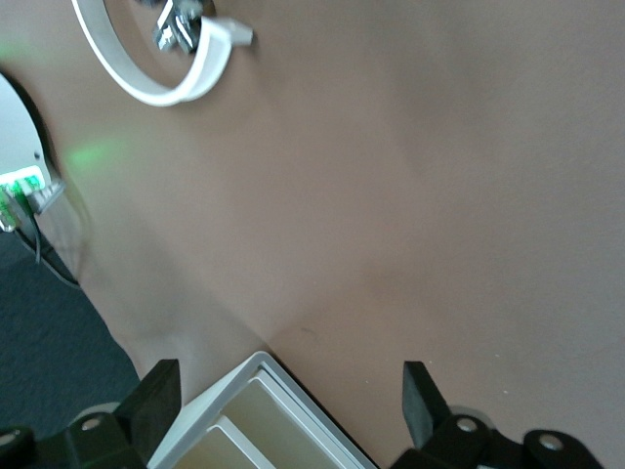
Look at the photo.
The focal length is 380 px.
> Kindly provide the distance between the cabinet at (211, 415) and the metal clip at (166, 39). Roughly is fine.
33cm
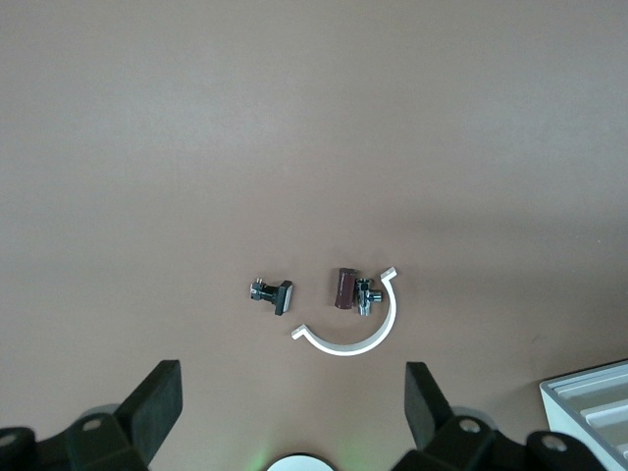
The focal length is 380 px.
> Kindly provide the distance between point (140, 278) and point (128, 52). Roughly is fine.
35cm
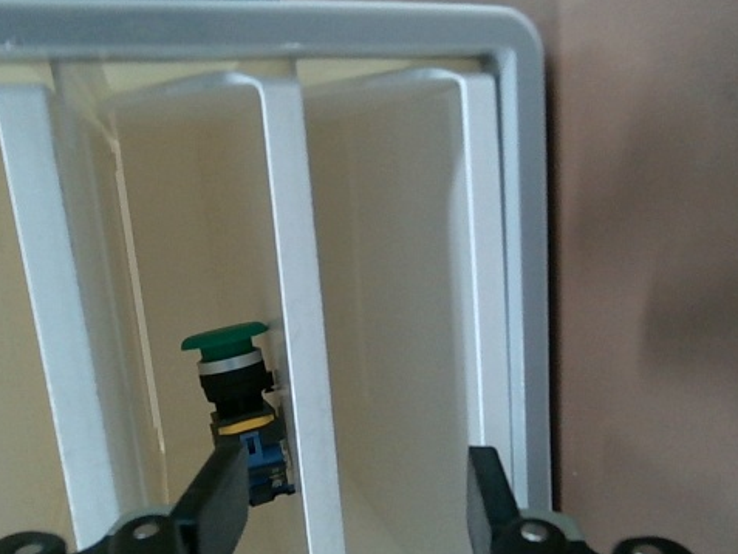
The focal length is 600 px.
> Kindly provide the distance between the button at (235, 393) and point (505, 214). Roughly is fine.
14cm
